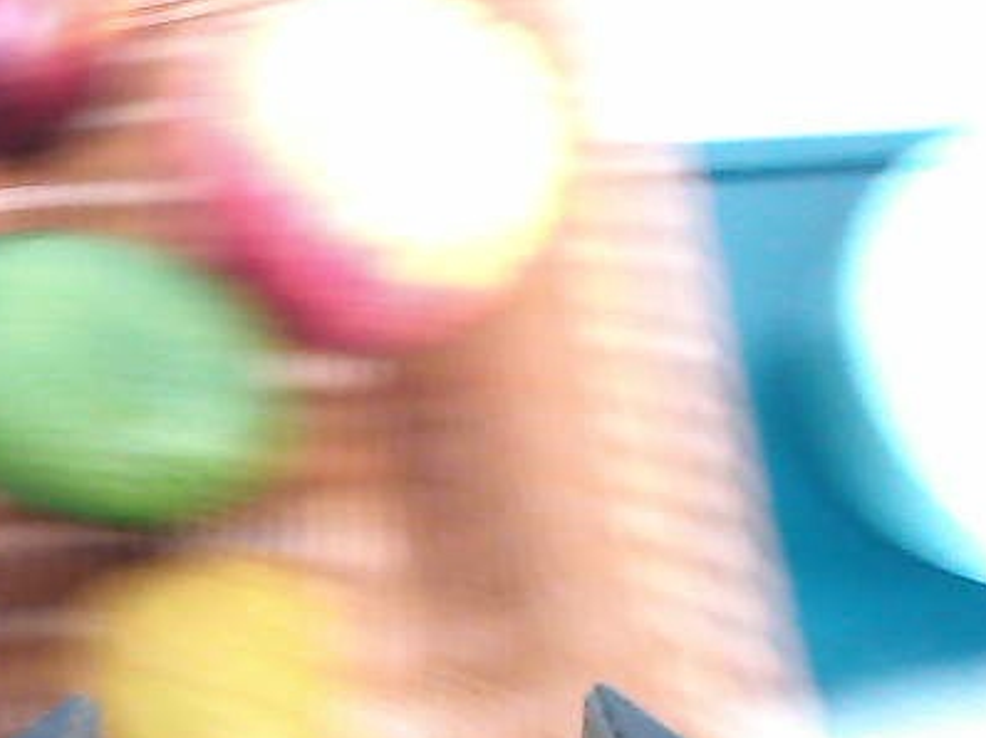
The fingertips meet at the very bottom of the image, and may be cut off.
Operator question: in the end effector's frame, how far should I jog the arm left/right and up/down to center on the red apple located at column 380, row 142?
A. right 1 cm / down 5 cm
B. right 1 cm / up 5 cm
B
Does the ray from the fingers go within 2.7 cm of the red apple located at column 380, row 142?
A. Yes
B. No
B
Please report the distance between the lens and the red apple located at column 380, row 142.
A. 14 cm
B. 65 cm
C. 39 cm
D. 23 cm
D
